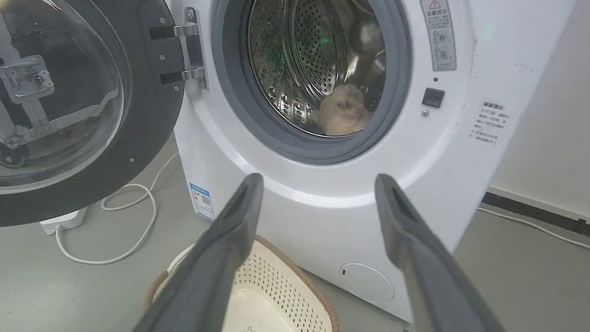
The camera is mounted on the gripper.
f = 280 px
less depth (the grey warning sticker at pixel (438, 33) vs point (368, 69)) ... The grey warning sticker at pixel (438, 33).
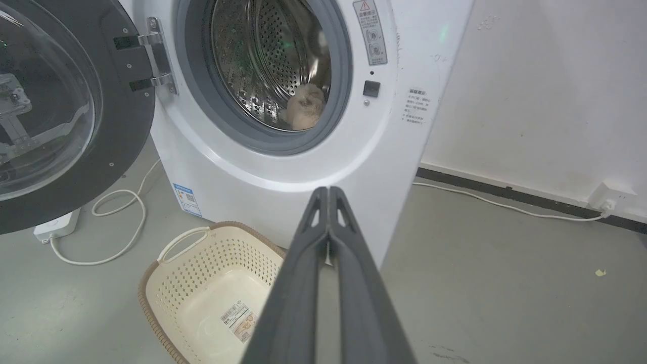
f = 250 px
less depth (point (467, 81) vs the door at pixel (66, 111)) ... The door at pixel (66, 111).
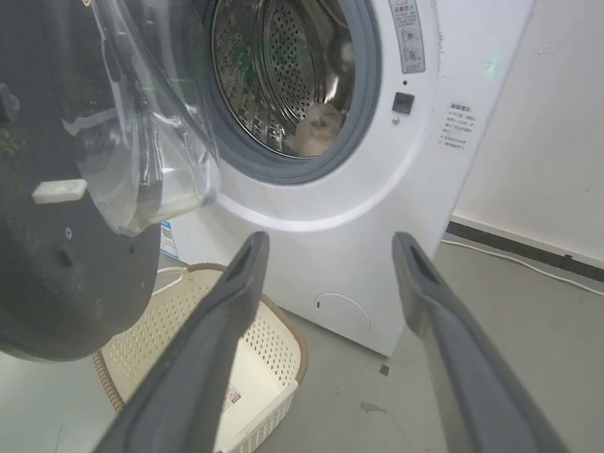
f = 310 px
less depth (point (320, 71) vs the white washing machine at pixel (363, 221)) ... The white washing machine at pixel (363, 221).
